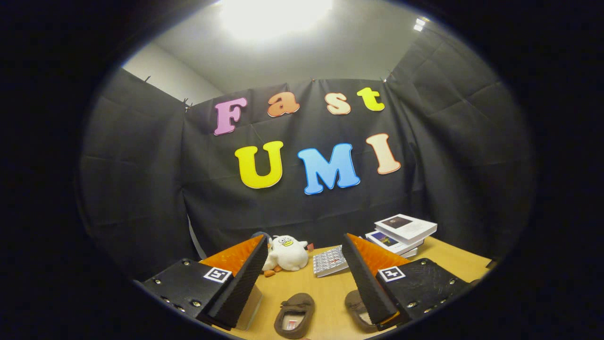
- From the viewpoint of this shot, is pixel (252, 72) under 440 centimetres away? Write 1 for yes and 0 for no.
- 1
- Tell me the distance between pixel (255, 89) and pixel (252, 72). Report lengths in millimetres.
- about 1532 millimetres
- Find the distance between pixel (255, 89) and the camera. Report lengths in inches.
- about 40.5 inches
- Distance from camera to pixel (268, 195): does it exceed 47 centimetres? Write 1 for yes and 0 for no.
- 1
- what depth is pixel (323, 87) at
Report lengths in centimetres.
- about 102.1 centimetres
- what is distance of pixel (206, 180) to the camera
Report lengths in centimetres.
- about 91.6 centimetres
